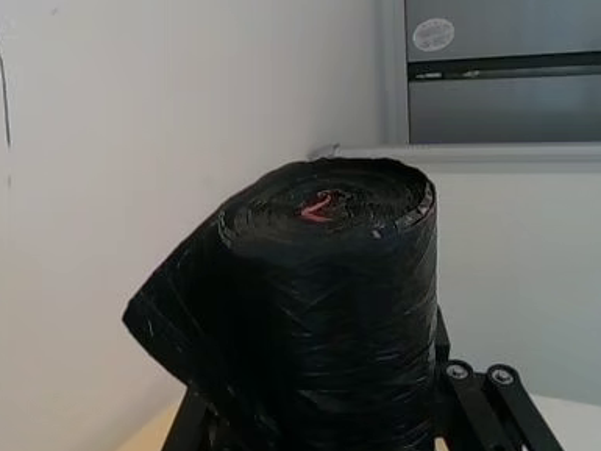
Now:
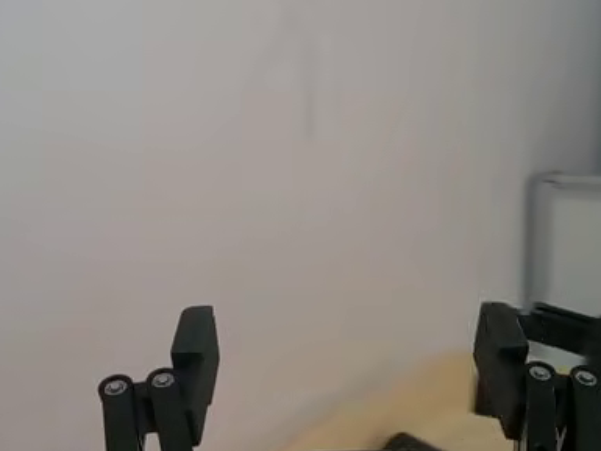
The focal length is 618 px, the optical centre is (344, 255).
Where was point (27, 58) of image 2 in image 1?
out of view
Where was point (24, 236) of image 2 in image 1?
out of view
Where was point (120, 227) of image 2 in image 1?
out of view
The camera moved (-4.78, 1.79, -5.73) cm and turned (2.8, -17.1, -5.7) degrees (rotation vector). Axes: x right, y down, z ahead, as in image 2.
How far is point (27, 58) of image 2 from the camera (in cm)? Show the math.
Match in image 1: out of view, so can't triangulate
Depth by eye ≈ 34.7 cm
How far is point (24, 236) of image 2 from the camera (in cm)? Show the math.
Match in image 1: out of view, so can't triangulate
Depth by eye ≈ 36.7 cm
